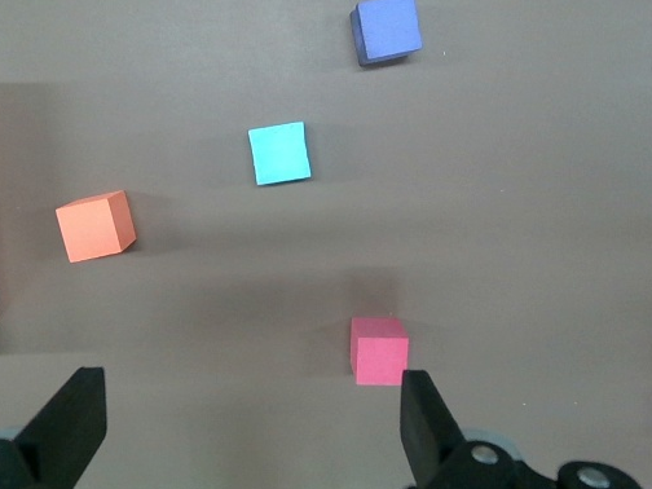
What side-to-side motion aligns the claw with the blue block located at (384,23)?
right 11.0 cm
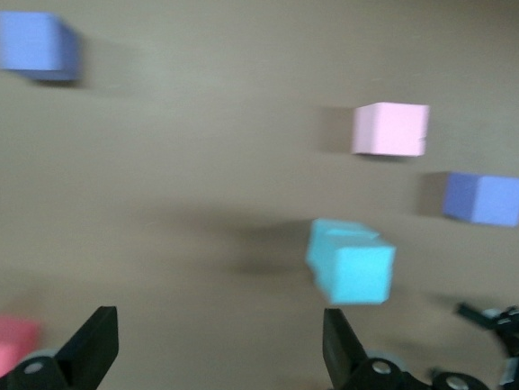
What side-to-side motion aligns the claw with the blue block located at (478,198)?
right 29.7 cm
